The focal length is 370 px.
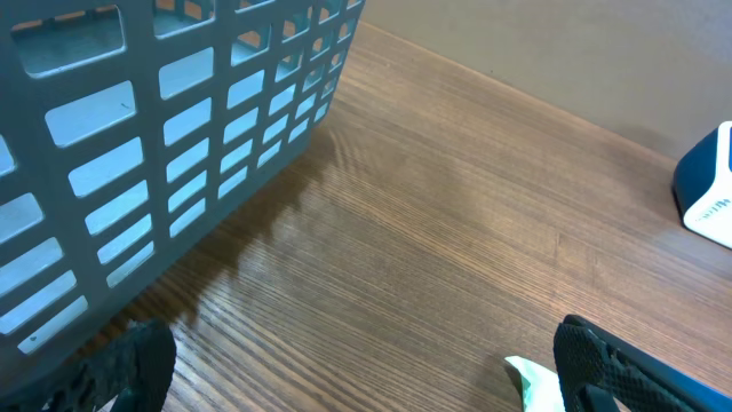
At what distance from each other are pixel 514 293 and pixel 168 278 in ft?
0.816

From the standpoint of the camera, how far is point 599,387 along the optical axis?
0.075 m

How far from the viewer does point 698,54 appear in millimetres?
454

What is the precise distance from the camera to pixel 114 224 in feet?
0.483

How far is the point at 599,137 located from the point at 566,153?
98 millimetres

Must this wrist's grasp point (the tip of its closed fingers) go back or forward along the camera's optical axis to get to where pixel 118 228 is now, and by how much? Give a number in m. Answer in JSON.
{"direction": "forward", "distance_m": 0.056}

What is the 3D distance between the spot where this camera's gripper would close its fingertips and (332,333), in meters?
0.148

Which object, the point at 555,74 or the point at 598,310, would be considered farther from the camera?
the point at 555,74

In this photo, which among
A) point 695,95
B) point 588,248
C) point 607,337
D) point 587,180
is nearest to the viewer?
point 607,337

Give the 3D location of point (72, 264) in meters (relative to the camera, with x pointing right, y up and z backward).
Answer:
(-0.112, -0.022, -0.139)

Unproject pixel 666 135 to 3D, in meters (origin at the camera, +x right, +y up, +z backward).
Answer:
(0.424, 0.101, -0.521)

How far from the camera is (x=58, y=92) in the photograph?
9.7 centimetres

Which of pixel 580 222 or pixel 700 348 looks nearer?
pixel 700 348

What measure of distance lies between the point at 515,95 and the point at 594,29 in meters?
0.123

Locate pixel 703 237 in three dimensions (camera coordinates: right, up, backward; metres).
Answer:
(0.378, -0.034, -0.412)

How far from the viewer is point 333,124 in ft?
1.268

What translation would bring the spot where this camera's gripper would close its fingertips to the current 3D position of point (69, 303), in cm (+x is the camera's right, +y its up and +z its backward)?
(-12.1, -0.6, -5.5)

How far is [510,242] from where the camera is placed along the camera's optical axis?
33.1cm

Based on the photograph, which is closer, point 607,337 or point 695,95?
point 607,337

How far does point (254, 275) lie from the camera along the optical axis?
0.248m

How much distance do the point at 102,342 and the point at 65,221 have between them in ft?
0.361

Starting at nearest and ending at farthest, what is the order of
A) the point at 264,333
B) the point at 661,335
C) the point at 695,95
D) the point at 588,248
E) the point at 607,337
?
the point at 607,337, the point at 264,333, the point at 661,335, the point at 588,248, the point at 695,95

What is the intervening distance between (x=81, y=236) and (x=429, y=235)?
0.237m

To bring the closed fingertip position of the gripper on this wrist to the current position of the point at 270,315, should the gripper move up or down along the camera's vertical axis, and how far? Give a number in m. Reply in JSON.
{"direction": "down", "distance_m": 0.034}

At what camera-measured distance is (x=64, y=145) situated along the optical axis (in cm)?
10.7

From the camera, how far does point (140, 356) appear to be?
7.8cm

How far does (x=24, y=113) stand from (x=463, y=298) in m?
0.260
